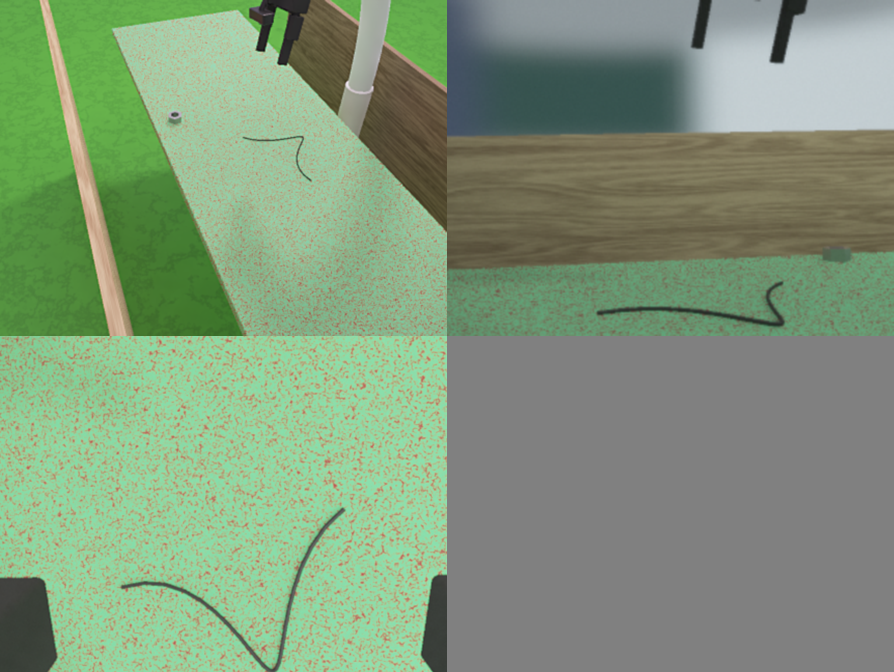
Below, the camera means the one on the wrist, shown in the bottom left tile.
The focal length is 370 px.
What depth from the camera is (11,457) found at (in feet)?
1.419

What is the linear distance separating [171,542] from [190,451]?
0.097 meters

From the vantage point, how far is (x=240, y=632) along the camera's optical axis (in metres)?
0.376

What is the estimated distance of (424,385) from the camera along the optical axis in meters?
0.345

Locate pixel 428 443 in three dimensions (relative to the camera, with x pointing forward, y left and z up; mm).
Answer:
(343, -193, 57)

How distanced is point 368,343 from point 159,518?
0.273 metres

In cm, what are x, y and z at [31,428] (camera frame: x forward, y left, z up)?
(42.8, 21.6, 8.5)

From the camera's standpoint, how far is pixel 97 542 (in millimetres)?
409

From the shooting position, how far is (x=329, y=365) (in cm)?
36.3

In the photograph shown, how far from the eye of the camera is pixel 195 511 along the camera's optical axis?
0.388 metres

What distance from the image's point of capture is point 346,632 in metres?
0.355

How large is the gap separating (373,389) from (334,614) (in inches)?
8.72

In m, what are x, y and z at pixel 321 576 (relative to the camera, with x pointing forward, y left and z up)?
(0.361, -0.097, -0.071)

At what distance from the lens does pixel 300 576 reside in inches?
14.36

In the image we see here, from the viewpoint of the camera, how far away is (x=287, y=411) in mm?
370
